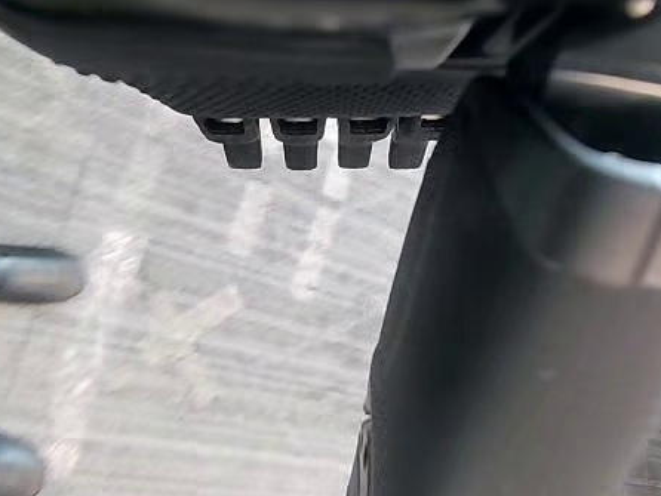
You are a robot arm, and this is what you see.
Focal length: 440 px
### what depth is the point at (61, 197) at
55.0 cm

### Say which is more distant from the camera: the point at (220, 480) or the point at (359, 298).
the point at (359, 298)

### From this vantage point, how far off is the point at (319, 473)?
76.2 cm

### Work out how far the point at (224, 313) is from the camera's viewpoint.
66.6 cm

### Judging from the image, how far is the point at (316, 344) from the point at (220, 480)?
25.4 cm

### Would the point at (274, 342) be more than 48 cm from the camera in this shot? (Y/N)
Y

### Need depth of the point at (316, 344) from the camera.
75.2 cm

